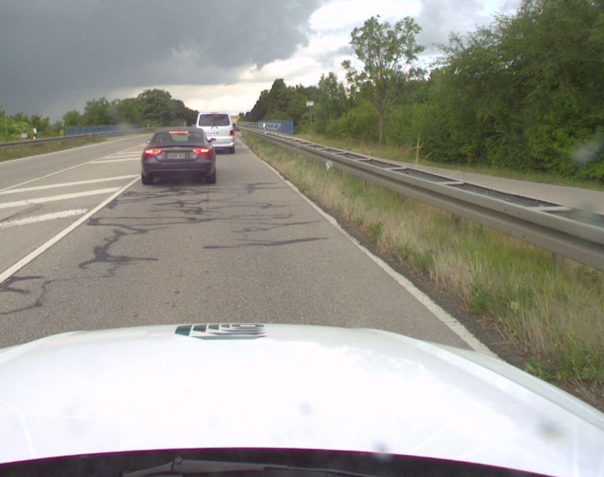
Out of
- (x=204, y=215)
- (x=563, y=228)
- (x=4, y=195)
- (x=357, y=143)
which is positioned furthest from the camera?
(x=357, y=143)

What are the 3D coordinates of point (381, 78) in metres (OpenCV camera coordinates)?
(3.67, -7.49, 25.89)

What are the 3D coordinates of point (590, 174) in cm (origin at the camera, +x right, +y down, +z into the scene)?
(647, -157, 1374)

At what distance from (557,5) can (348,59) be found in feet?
46.6

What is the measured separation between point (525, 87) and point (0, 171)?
16.2 meters

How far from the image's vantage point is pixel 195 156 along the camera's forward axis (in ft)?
40.2

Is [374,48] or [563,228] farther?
[374,48]

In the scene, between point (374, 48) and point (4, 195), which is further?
point (374, 48)

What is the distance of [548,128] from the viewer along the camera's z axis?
47.5 ft

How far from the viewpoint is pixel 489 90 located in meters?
15.7

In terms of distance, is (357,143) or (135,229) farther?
(357,143)

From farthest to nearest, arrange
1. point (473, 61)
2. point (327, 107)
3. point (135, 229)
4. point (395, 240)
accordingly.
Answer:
point (327, 107) → point (473, 61) → point (135, 229) → point (395, 240)

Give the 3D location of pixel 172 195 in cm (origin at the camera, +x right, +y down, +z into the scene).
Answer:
(-279, -88, 1136)

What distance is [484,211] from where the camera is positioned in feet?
18.7

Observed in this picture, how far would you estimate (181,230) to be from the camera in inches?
301

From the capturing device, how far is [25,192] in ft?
37.9

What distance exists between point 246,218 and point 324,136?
29.2 meters

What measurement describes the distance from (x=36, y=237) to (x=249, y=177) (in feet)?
26.5

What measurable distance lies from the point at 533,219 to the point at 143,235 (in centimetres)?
480

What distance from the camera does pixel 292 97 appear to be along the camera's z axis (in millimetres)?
77318

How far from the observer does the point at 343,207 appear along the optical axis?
9046 mm

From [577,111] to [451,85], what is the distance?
11.2ft

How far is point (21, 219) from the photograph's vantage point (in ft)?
27.1
